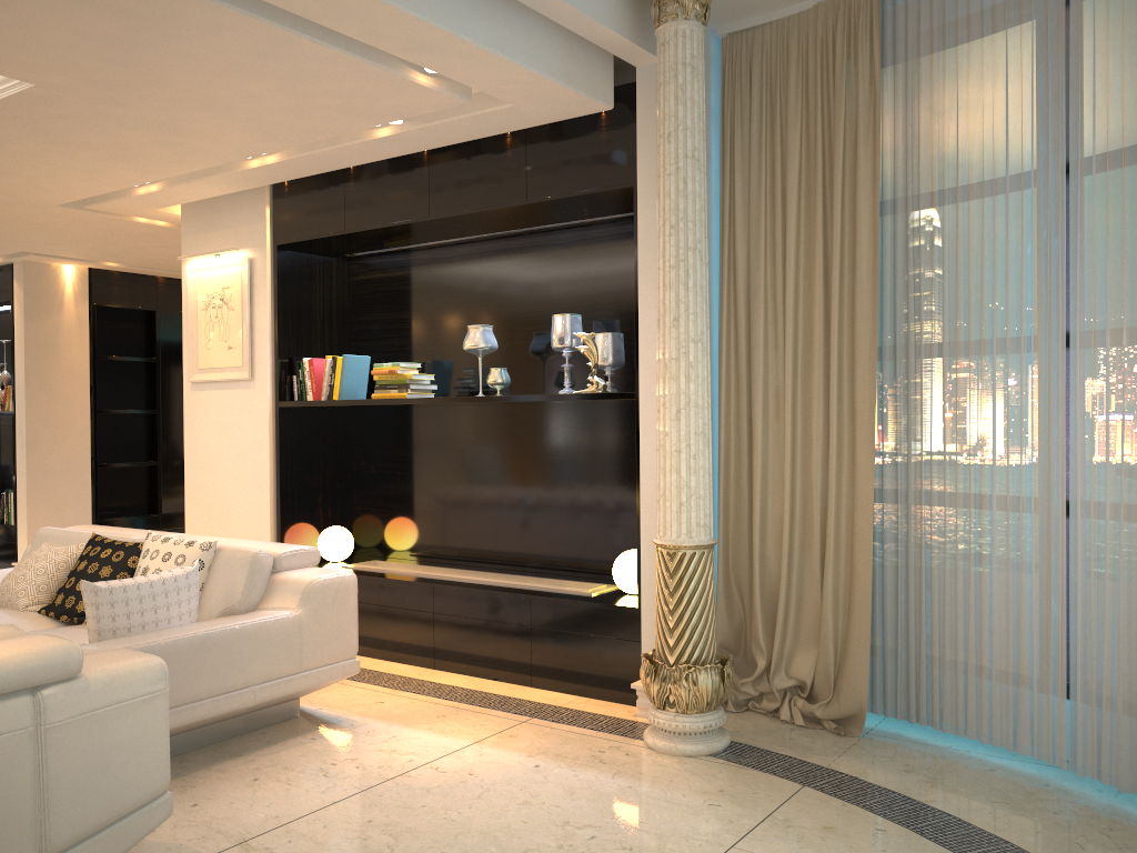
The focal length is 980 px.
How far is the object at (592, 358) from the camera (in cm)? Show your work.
Opposite edges: (587, 332), (591, 393)
Real span ≈ 28.6 cm
Span in pixels = sqrt((591 - 587)^2 + (393 - 332)^2) = 61 px
Depth = focal length * real span / span in pixels = 980 * 28.6 / 61 = 459.5 cm
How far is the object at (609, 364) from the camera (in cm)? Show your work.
Opposite edges: (608, 331), (612, 391)
Real span ≈ 29.8 cm
Span in pixels = sqrt((612 - 608)^2 + (391 - 331)^2) = 60 px
Depth = focal length * real span / span in pixels = 980 * 29.8 / 60 = 486.7 cm
